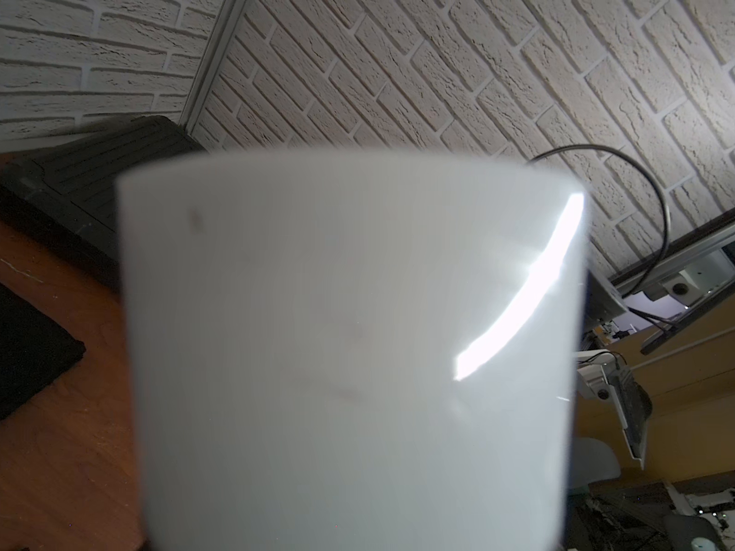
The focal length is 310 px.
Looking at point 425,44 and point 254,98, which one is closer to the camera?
point 425,44

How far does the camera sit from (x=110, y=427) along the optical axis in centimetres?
35.8

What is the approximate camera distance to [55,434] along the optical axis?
32.1 centimetres

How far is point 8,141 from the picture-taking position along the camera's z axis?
0.46m

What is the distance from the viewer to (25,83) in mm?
450

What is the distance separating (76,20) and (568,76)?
2.699ft

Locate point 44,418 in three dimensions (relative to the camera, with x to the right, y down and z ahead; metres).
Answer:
(-0.368, 0.152, 0.321)

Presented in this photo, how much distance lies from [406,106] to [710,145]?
545 millimetres

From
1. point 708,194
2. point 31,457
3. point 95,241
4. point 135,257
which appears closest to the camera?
point 135,257

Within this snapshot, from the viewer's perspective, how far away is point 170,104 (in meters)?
0.71

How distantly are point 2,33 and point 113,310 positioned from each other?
0.38m

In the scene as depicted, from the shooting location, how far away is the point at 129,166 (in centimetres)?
49.4

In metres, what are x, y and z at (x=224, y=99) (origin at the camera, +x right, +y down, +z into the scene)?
(-0.350, -0.400, 0.741)

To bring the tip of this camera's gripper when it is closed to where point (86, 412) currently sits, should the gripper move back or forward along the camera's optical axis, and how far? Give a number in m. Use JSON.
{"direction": "forward", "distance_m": 0.255}

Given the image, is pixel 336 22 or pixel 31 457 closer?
pixel 31 457

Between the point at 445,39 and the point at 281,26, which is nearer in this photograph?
the point at 445,39

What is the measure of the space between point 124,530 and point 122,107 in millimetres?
696

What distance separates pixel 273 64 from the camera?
686 mm

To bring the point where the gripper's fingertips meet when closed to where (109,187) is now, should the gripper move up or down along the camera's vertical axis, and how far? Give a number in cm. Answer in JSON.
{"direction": "up", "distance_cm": 18.0}

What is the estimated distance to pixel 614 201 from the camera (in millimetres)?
674

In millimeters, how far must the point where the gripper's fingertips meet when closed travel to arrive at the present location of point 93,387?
447

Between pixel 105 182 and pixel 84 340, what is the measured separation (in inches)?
8.89

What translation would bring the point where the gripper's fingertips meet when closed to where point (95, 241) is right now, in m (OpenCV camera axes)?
(-0.365, -0.096, 0.304)

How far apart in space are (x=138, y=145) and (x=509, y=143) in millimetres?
711

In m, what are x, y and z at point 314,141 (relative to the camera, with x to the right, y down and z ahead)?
(-0.131, -0.299, 0.743)

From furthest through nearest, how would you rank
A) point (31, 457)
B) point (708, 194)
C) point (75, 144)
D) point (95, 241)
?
point (708, 194) > point (75, 144) > point (95, 241) > point (31, 457)

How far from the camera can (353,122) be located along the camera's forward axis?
27.77 inches
